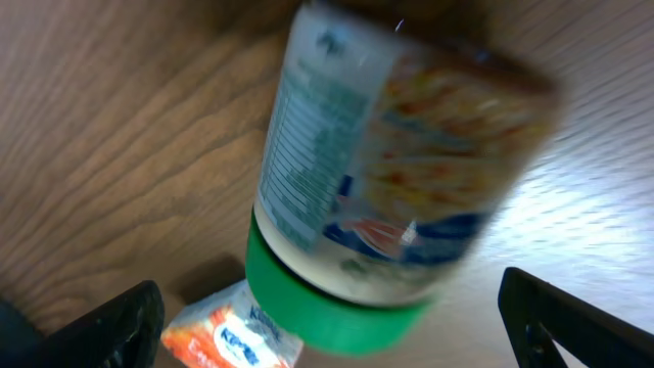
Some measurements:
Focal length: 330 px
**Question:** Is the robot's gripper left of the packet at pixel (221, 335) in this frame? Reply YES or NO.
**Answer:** NO.

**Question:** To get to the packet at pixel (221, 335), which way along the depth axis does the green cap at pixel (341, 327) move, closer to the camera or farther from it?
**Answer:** Farther.

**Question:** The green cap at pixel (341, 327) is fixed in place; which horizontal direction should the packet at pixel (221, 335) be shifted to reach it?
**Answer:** Right.

